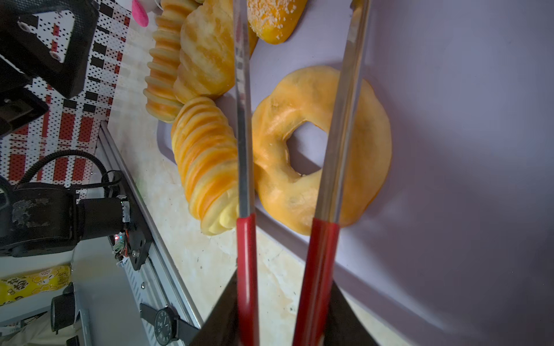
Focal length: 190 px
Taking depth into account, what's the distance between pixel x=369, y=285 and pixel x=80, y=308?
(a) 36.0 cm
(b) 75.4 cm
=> b
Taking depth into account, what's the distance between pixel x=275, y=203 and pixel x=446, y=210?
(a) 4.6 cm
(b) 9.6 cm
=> b
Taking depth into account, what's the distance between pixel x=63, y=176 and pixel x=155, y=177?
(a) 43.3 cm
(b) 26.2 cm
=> a
